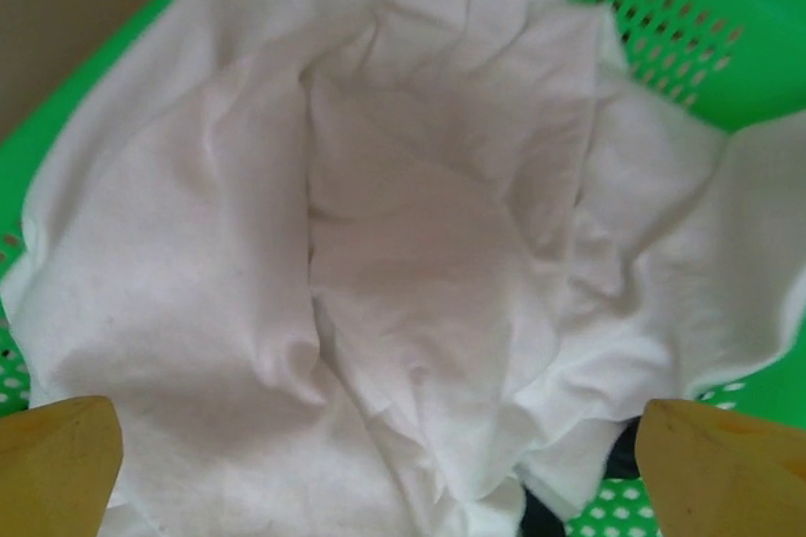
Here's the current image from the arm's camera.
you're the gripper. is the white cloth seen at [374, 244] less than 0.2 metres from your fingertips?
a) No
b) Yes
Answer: b
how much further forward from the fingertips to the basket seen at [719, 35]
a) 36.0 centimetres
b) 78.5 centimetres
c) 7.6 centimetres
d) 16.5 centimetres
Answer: d
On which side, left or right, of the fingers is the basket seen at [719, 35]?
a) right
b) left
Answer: a
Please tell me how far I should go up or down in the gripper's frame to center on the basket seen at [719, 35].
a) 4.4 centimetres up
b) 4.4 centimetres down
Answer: a
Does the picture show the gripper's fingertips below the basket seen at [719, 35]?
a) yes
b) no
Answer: a
